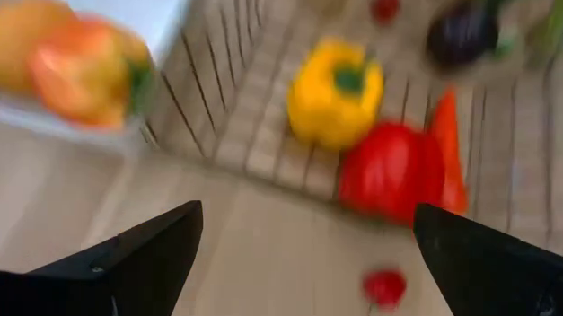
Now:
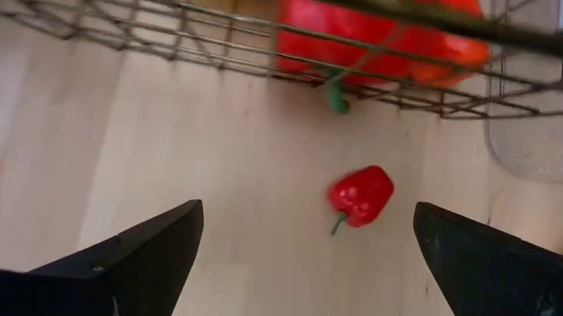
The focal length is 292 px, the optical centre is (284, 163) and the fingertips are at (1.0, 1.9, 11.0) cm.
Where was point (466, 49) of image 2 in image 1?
[454, 203]
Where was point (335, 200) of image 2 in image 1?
[371, 292]
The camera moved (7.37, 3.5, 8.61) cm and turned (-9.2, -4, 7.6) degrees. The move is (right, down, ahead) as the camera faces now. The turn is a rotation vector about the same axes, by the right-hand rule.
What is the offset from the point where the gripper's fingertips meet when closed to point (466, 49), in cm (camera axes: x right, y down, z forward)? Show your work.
Same point in image 1: (454, 203)
Lens distortion: small
Corrected for the turn = (454, 203) rotated by (9.2, 4, -7.6) degrees = (483, 132)
Disparity in y = 132 − 49 = 83 px
Pixels from centre = 132 − 163 = -31 px
Depth = (focal length × move down − pixels from centre × move ahead) ÷ disparity = (292 × 3.5 − (-31) × 8.61) ÷ 83 = (1022 − (-266.91)) ÷ 83 = 1288.91 ÷ 83 = 15.5 cm
Right of the camera ≈ 9.8 cm
Down from the camera ≈ -6.2 cm
Offset = (right, down, depth) − fingertips = (9.8, -6.2, 15.5) − (1.0, 1.9, 11.0) = (8.8, -8.1, 4.5) cm
Between the fingers? no
